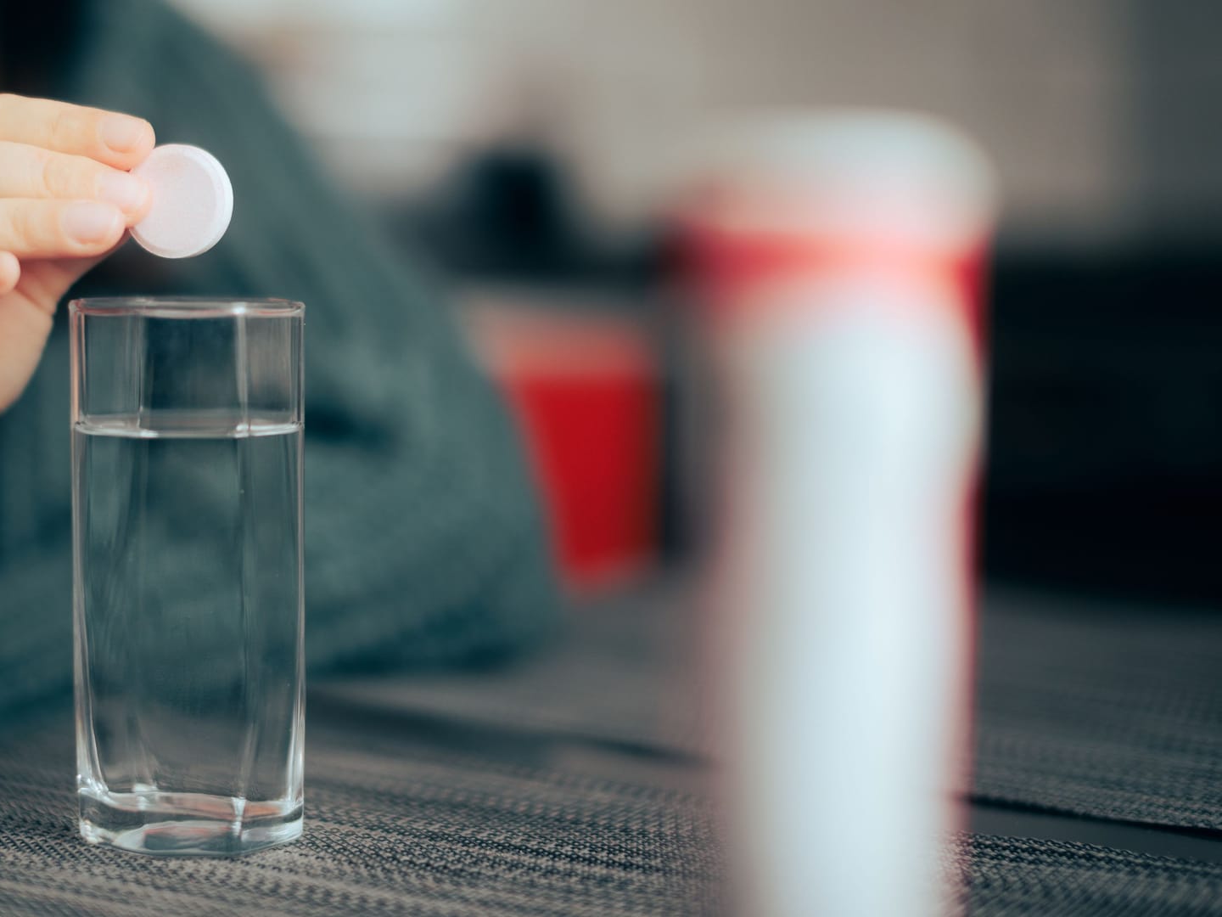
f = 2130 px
<question>Say the depth of the white round tablet at pixel (183,201). (Unit: millimeters)</question>
<answer>487 mm.</answer>
<question>Find the depth of the clear glass tumbler. (Unit: millimeters)</question>
<answer>477 mm.</answer>
<question>What's the distance from my viewpoint to point (120,156)? (Unit: millimeters)</question>
<answer>491 mm.</answer>
<question>What's the distance to point (337,626) from the camera position? (Unit: millimeters)</question>
<answer>721 mm.</answer>
